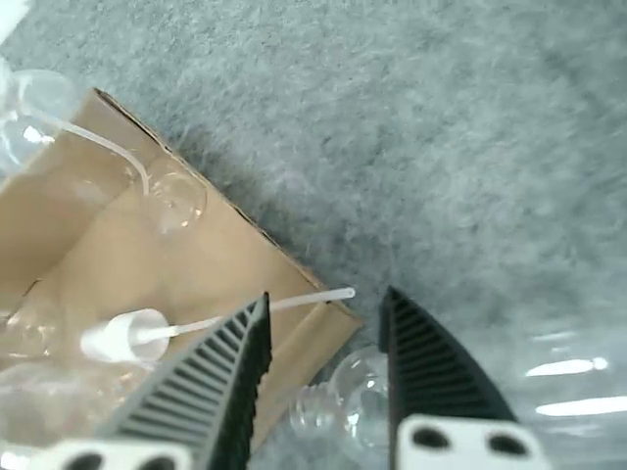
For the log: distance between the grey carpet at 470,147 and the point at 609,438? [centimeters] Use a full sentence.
The vector from the grey carpet at 470,147 to the point at 609,438 has a length of 11.8 centimetres.

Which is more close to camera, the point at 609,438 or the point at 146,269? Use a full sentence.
Out of the point at 609,438 and the point at 146,269, closest to the camera is the point at 609,438.

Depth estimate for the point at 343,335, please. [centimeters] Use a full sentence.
The point at 343,335 is at a depth of 17.5 centimetres.

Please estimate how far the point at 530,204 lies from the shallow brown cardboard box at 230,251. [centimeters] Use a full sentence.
The Euclidean distance from the point at 530,204 to the shallow brown cardboard box at 230,251 measures 12.9 centimetres.

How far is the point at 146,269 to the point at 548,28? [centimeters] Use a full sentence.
The vector from the point at 146,269 to the point at 548,28 has a length of 20.9 centimetres.

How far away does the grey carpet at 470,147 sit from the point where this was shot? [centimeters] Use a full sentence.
The estimated depth of the grey carpet at 470,147 from the camera is 18.5 centimetres.

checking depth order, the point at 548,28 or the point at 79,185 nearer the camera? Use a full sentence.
Of the point at 79,185 and the point at 548,28, the one nearer the lens is the point at 548,28.

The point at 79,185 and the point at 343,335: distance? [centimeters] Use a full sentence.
distance from the point at 79,185 to the point at 343,335 is roughly 14.6 centimetres

